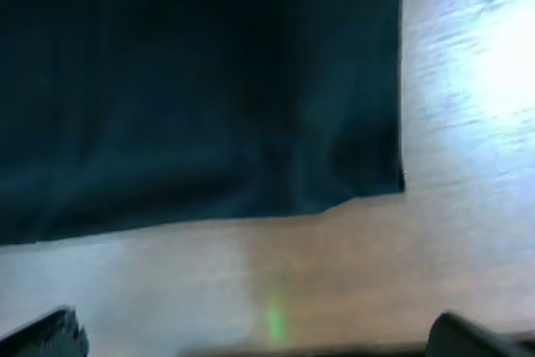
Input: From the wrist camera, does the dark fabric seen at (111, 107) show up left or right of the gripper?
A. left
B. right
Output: A
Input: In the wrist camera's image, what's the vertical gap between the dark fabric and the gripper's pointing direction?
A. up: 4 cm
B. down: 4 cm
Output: A
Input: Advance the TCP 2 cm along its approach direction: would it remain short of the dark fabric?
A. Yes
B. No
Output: A
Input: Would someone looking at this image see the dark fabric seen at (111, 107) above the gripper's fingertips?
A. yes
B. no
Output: A
